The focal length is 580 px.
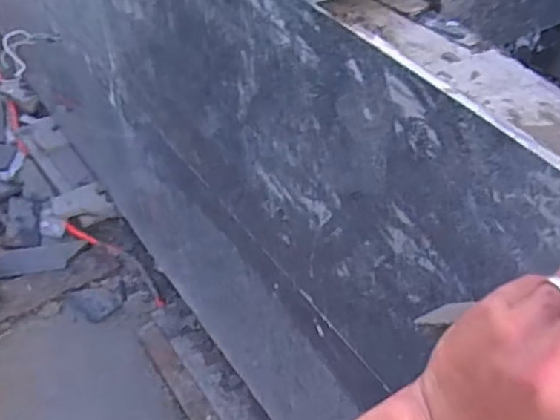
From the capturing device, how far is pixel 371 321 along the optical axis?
0.80 metres

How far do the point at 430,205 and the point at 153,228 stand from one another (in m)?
1.24

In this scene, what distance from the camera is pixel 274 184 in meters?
0.89

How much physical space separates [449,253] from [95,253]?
1462 millimetres

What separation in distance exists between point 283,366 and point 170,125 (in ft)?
1.74

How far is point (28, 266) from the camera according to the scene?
1.81 m

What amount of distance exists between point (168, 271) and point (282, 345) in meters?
0.69

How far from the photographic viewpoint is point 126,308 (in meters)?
1.74

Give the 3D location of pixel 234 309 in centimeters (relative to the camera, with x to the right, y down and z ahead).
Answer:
(-10.1, 22.6, 135.7)

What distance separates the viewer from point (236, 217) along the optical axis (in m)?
1.08

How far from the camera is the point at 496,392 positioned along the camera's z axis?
0.23 meters

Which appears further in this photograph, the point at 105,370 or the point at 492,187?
the point at 105,370

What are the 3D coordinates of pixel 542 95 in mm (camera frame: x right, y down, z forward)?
(280, -122, 593)

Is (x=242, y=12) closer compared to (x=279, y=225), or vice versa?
(x=242, y=12)

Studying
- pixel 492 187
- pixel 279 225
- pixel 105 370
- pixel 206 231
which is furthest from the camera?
pixel 105 370

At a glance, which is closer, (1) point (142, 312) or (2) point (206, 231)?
(2) point (206, 231)

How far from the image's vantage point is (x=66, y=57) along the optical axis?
1659 mm

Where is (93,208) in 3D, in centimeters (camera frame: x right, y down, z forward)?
(-58.5, -0.4, 193.7)

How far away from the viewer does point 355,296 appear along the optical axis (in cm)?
81.5

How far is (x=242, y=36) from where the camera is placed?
79.3 centimetres

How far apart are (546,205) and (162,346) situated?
1.31 meters

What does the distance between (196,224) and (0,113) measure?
1.38 meters

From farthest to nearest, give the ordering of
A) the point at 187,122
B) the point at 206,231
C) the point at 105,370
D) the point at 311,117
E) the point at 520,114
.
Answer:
the point at 105,370 → the point at 206,231 → the point at 187,122 → the point at 311,117 → the point at 520,114
